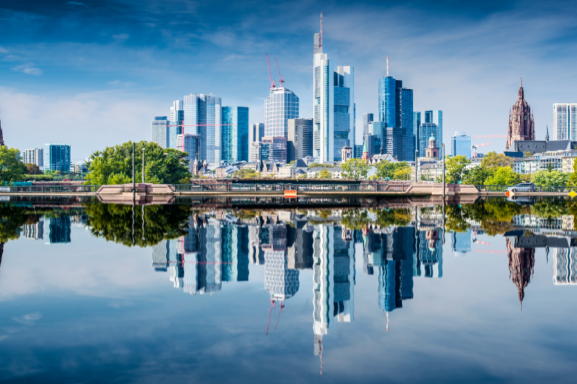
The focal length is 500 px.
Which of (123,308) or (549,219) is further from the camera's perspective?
(549,219)

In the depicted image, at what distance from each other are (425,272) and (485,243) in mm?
6858

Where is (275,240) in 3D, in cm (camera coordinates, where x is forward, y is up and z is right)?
(2022, -193, -53)

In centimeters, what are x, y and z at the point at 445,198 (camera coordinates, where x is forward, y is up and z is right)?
(6087, -86, 1906)

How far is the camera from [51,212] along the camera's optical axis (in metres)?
37.0

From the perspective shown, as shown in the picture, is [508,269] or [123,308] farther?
[508,269]

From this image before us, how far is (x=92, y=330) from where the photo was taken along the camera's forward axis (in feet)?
29.3

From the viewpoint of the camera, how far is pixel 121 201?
51.9 m

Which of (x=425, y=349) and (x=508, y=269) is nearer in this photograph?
(x=425, y=349)

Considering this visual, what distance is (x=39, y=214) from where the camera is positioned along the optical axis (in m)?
34.0

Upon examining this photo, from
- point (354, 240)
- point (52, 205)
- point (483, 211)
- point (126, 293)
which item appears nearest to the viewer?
point (126, 293)

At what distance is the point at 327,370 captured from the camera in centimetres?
733

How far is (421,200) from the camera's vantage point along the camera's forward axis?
56.4 metres

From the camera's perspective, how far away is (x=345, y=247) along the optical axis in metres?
17.7

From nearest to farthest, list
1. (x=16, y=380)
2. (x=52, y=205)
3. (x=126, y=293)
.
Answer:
(x=16, y=380)
(x=126, y=293)
(x=52, y=205)

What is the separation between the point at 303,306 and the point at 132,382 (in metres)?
4.41

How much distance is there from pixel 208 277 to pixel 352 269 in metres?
3.89

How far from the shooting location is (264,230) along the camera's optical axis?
23683 millimetres

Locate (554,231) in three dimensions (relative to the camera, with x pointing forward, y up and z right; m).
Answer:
(22.67, -1.81, 12.06)

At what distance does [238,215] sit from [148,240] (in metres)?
13.4

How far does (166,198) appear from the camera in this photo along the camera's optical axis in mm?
58369

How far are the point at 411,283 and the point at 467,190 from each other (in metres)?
62.2

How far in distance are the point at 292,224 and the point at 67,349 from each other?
1865 centimetres
